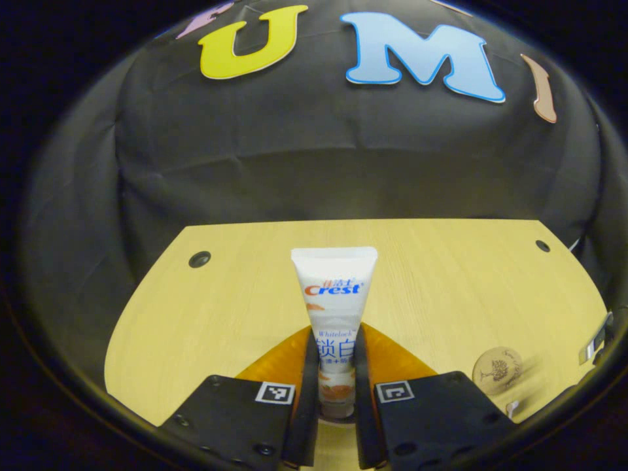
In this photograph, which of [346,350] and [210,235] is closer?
[346,350]

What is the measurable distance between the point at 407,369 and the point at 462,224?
60.1cm

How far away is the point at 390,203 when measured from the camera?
0.53 metres

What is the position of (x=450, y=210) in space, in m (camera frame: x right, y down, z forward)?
(0.388, -0.083, 0.505)

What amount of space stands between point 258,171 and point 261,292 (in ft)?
1.17

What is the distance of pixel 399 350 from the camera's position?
99mm

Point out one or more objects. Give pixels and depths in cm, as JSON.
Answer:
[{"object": "toothpaste", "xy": [333, 297], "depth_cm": 9.4}]

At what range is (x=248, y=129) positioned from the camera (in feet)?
1.51

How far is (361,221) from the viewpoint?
1.858 ft

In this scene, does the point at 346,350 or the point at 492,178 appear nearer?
the point at 346,350

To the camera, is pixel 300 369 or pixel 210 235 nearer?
pixel 300 369

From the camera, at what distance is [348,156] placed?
1.550 ft

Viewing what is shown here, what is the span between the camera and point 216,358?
258 mm

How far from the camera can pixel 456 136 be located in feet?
1.23

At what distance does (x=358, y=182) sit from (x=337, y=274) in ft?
1.53

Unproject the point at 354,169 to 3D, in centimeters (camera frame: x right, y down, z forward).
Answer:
(9.7, -18.7, 49.1)

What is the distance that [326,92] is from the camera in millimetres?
376

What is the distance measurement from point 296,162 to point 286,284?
33.6 centimetres
